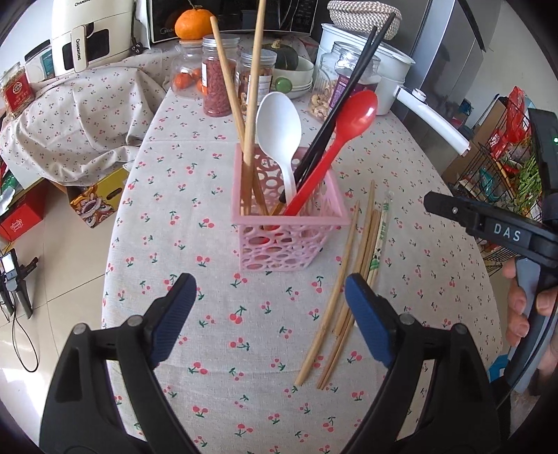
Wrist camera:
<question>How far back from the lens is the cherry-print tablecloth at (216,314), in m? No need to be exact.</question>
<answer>0.18</answer>
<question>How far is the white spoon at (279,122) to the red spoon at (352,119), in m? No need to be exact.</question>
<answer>0.06</answer>
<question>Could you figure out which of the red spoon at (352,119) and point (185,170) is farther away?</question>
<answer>point (185,170)</answer>
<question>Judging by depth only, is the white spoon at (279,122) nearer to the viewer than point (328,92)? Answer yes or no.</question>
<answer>Yes.</answer>
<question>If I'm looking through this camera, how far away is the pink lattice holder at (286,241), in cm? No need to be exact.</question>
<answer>16</answer>
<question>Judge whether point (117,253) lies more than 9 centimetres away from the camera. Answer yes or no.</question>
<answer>Yes.</answer>
